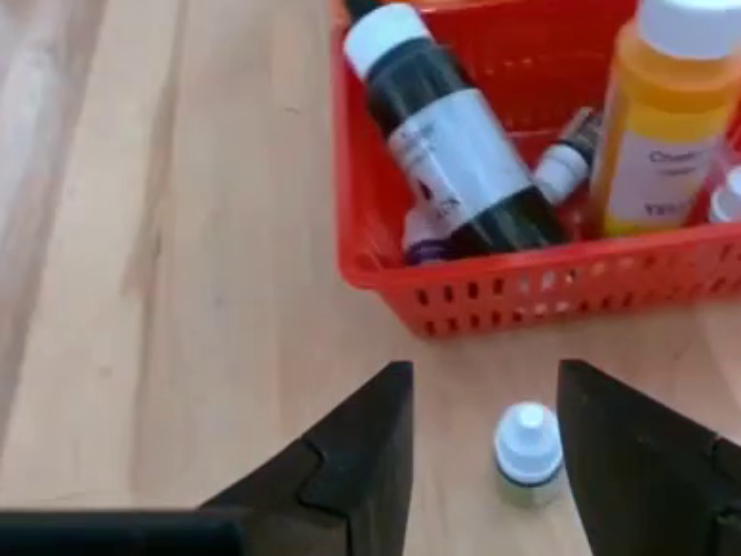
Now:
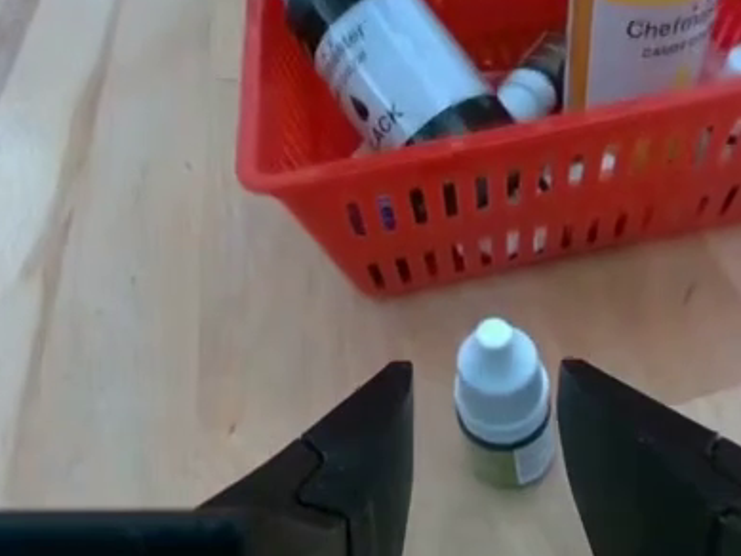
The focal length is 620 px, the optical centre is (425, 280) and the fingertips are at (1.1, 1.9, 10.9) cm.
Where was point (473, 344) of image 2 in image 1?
[513, 420]
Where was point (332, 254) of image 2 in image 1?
[401, 317]
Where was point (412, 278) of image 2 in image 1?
[458, 329]
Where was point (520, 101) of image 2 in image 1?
[556, 173]
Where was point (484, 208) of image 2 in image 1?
[522, 291]
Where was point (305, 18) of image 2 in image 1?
[383, 108]
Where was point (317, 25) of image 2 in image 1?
[393, 117]
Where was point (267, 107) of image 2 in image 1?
[355, 197]
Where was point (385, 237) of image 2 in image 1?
[443, 306]
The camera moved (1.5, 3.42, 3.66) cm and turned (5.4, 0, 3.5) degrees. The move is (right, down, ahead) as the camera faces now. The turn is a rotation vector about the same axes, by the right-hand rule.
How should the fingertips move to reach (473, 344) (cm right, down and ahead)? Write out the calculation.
Match in image 1: (513, 420)
Lens distortion: small
Corrected for the turn = (513, 420) rotated by (-5.4, 0, -3.5) degrees = (526, 477)
Shift in y = 477 - 344 = 133 px
Pixels from centre = 477 - 280 = 197 px
Depth = (focal length * move down - pixels from centre * move ahead) / shift = (620 * 3.42 - 197 * 3.66) / 133 = (2120.4 - 721.02) / 133 = 1399.38 / 133 = 10.5 cm
Right of the camera = (x - centre x) * depth / focal length = (473 - 425) * 10.5 / 620 = 0.8 cm
Down from the camera = (y - centre y) * depth / focal length = (344 - 280) * 10.5 / 620 = 1.1 cm
Offset = (right, down, depth) - fingertips = (0.8, 1.1, 10.5) - (1.1, 1.9, 10.9) = (-0.3, -0.8, -0.4) cm
Between the fingers? yes
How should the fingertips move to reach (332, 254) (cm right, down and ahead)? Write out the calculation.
Match in image 1: (401, 317)
Lens distortion: small
Corrected for the turn = (401, 317) rotated by (-5.4, 0, -3.5) degrees = (405, 378)
Shift in y = 378 - 254 = 124 px
Pixels from centre = 378 - 280 = 98 px
Depth = (focal length * move down - pixels from centre * move ahead) / shift = (620 * 3.42 - 98 * 3.66) / 124 = (2120.4 - 358.68) / 124 = 1761.72 / 124 = 14.2 cm
Right of the camera = (x - centre x) * depth / focal length = (332 - 425) * 14.2 / 620 = -2.1 cm
Down from the camera = (y - centre y) * depth / focal length = (254 - 280) * 14.2 / 620 = -0.6 cm
Offset = (right, down, depth) - fingertips = (-2.1, -0.6, 14.2) - (1.1, 1.9, 10.9) = (-3.2, -2.5, 3.3) cm
Between the fingers? no
